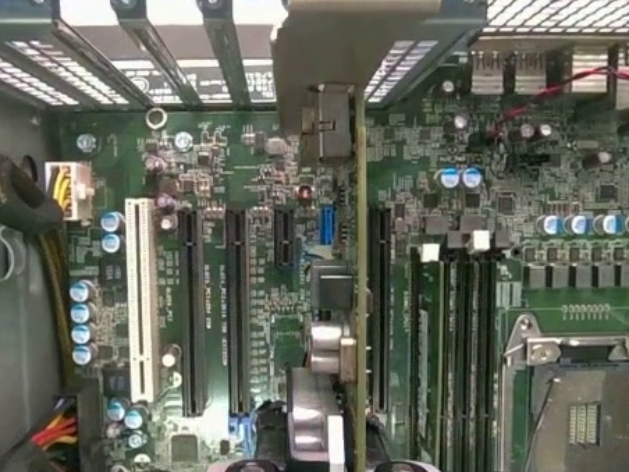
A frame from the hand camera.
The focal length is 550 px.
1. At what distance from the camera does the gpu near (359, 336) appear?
The depth of the gpu near (359, 336) is 12.0 cm.
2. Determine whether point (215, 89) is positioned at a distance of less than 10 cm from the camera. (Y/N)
N
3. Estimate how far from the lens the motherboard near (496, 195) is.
Looking through the camera, the motherboard near (496, 195) is about 24.6 cm away.
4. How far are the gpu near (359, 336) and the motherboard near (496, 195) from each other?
The vector from the gpu near (359, 336) to the motherboard near (496, 195) has a length of 15.0 cm.
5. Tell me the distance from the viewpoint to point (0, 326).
The camera is separated from point (0, 326) by 19.0 cm.
